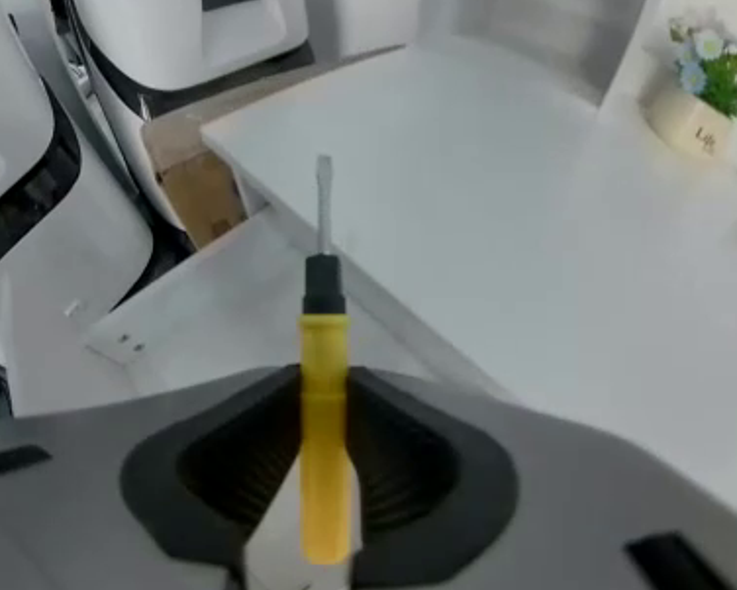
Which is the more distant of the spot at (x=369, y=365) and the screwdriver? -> the spot at (x=369, y=365)
